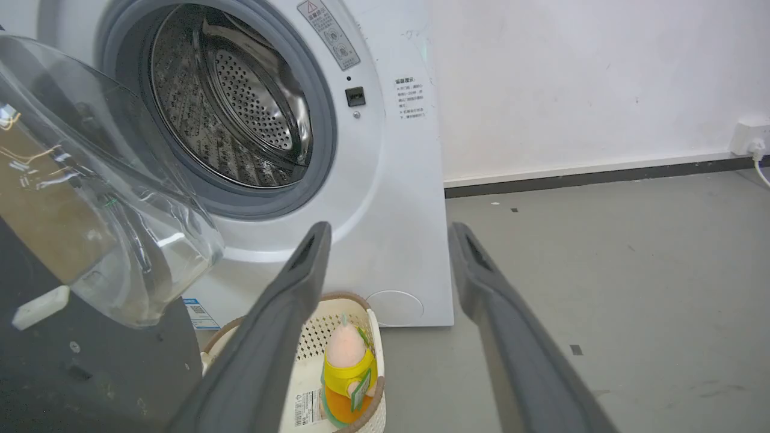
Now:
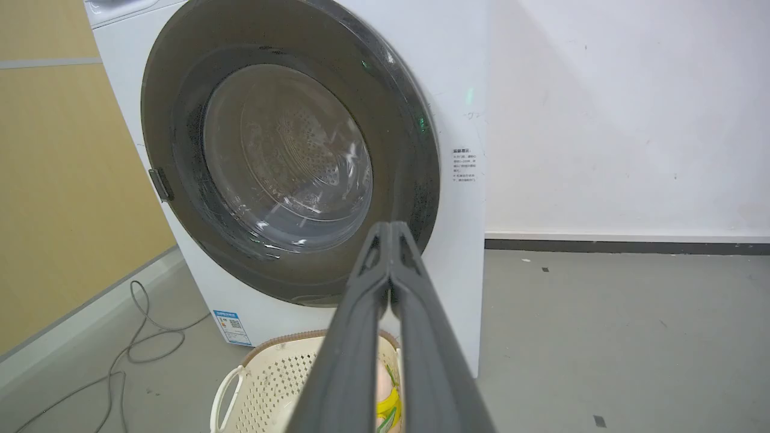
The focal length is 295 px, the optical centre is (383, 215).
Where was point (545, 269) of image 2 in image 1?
[514, 210]
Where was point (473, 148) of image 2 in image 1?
[417, 76]
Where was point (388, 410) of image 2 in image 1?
[363, 372]
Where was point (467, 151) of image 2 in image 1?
[411, 81]
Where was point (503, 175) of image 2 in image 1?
[464, 118]
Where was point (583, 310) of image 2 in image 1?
[553, 244]
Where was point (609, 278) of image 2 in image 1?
[576, 210]
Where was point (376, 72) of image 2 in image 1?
out of view
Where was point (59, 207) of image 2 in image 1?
out of view
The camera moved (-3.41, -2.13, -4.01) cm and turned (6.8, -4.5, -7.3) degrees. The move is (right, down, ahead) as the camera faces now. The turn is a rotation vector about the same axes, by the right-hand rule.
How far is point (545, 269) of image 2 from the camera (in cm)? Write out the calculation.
In image 1: (514, 210)
Lens distortion: small
With the camera's turn undone = (514, 210) rotated by (-6.8, 4.5, 7.3) degrees = (541, 265)
Parallax in x = 541 - 545 = -4 px, too small to triangulate
Depth ≈ 89.5 cm
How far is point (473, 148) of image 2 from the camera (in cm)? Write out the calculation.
In image 1: (417, 76)
Lens distortion: small
With the camera's turn undone = (417, 76) rotated by (-6.8, 4.5, 7.3) degrees = (453, 122)
Parallax in y = 122 - 148 = -26 px
Pixels from centre = 122 - 215 = -93 px
Depth = (focal length × move down - pixels from centre × move ahead) / parallax = (295 × (-2.13) - (-93) × (-4.01)) / (-26) = (-628.35 - 372.93) / (-26) = -1001.28 / (-26) = 38.5 cm
